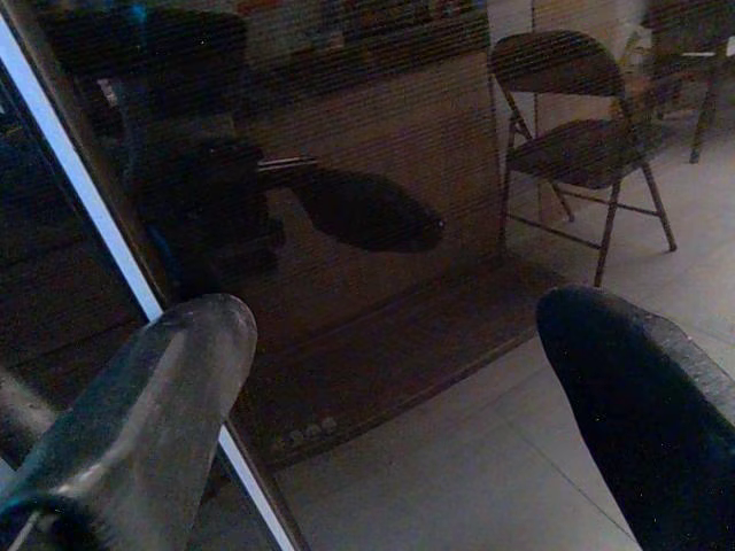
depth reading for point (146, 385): 64 mm
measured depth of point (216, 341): 80 mm
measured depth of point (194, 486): 67 mm
